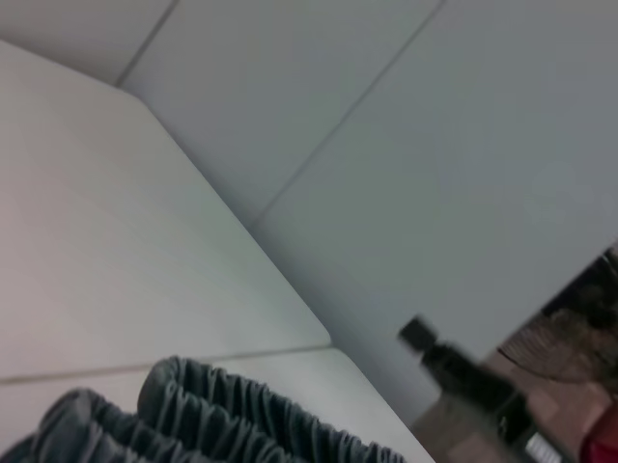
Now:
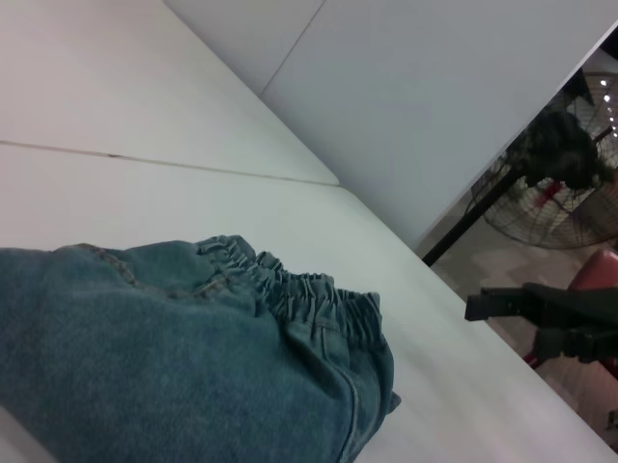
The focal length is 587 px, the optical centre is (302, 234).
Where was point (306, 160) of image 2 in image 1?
[290, 314]
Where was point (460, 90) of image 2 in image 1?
[474, 245]
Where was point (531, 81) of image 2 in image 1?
[560, 245]
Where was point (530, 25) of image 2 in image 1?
[560, 181]
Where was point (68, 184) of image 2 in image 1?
out of view
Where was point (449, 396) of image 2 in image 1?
out of view
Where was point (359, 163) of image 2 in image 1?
[354, 313]
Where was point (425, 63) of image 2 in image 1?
[435, 209]
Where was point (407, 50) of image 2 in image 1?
[414, 193]
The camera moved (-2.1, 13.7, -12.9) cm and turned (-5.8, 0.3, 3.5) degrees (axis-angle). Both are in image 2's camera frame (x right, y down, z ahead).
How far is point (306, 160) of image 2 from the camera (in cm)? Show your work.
Match in image 1: (290, 314)
Lens distortion: small
Corrected for the turn = (290, 314) rotated by (5.8, -0.3, -3.5) degrees = (290, 255)
Parallax in y = 255 - 160 = 95 px
Pixels from centre = 255 - 234 = 21 px
Depth = (focal length · move down - pixels from centre · move ahead) / parallax = (587 · 13.7 - 21 · (-12.9)) / 95 = (8041.9 - (-270.9)) / 95 = 8312.8 / 95 = 87.5 cm
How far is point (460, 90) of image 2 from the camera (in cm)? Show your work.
Match in image 1: (474, 245)
Lens distortion: small
Corrected for the turn = (474, 245) rotated by (5.8, -0.3, -3.5) degrees = (470, 175)
Parallax in y = 175 - 90 = 85 px
Pixels from centre = 175 - 234 = -59 px
Depth = (focal length · move down - pixels from centre · move ahead) / parallax = (587 · 13.7 - (-59) · (-12.9)) / 85 = (8041.9 - 761.1) / 85 = 7280.8 / 85 = 85.7 cm
